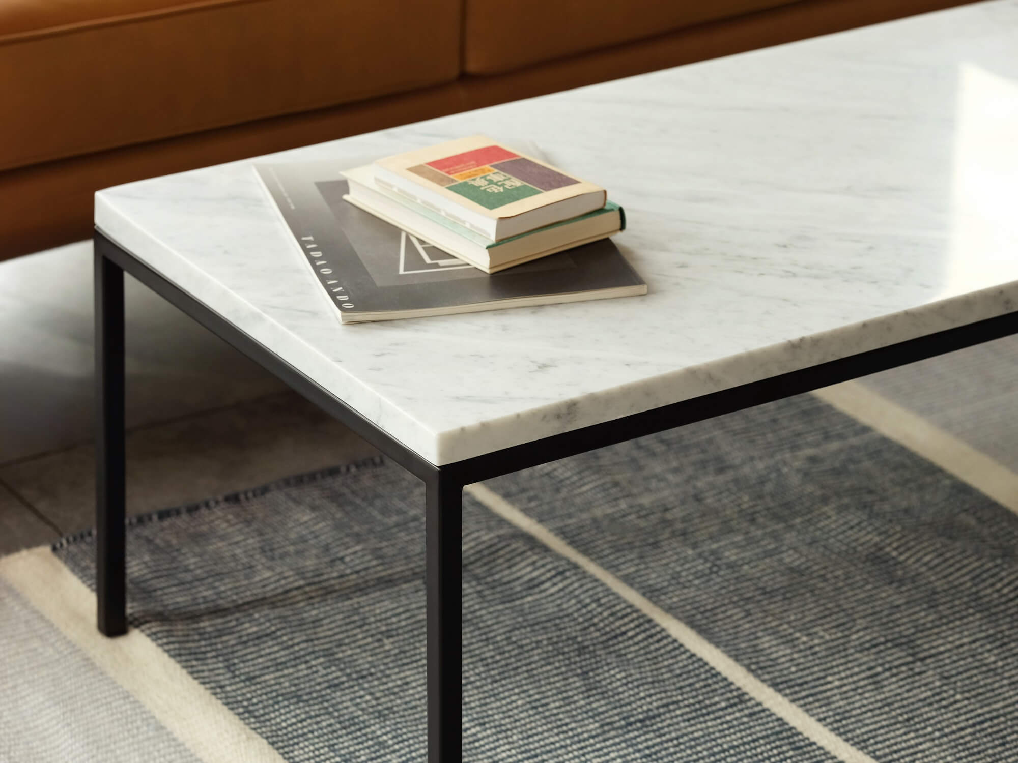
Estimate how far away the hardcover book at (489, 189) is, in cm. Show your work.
Edge pixels: (374, 163), (605, 203)
Physical size ~ 18.4 cm
Size in pixels = sqrt((605 - 374)**2 + (203 - 163)**2) = 234 px
Focal length ~ 2900 px
Depth = focal length * physical size / size in pixels = 2900 * 18.4 / 234 = 228.0 cm
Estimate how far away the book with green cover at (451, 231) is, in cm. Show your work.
Edge pixels: (348, 187), (624, 228)
Physical size ~ 22.0 cm
Size in pixels = sqrt((624 - 348)**2 + (228 - 187)**2) = 279 px
Depth = focal length * physical size / size in pixels = 2900 * 22.0 / 279 = 228.7 cm
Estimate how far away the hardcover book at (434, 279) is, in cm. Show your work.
Edge pixels: (261, 179), (648, 290)
Physical size ~ 31.3 cm
Size in pixels = sqrt((648 - 261)**2 + (290 - 179)**2) = 403 px
Depth = focal length * physical size / size in pixels = 2900 * 31.3 / 403 = 225.2 cm
